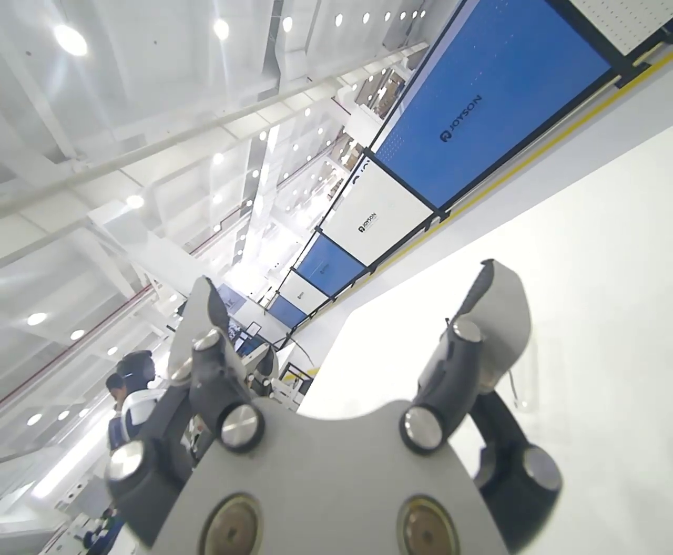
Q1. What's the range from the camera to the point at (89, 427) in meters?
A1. 4.11

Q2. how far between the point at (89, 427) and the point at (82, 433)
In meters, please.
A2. 0.11

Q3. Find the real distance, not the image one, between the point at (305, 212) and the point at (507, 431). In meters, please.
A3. 6.30

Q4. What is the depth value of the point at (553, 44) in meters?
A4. 1.22

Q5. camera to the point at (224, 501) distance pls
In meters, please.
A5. 0.05

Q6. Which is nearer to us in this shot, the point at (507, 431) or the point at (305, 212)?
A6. point at (507, 431)

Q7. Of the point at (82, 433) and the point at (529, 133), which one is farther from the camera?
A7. point at (82, 433)

